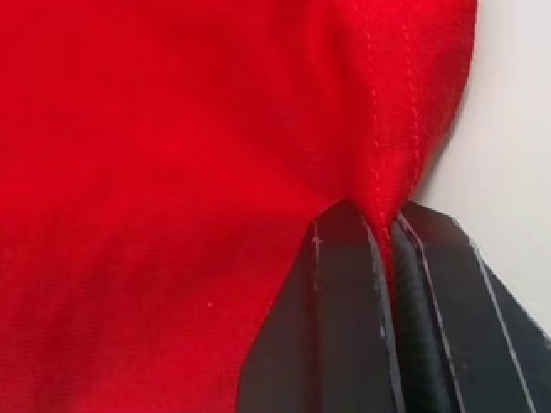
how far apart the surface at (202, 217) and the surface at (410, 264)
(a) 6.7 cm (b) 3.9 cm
(b) 3.9 cm
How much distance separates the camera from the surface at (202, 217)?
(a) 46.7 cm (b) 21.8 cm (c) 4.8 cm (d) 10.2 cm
(d) 10.2 cm
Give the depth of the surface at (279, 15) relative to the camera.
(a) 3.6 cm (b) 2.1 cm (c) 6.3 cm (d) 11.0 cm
(d) 11.0 cm
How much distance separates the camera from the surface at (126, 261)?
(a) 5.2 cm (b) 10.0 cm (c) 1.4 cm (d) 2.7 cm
(b) 10.0 cm
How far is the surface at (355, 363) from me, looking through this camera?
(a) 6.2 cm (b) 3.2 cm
(a) 6.2 cm
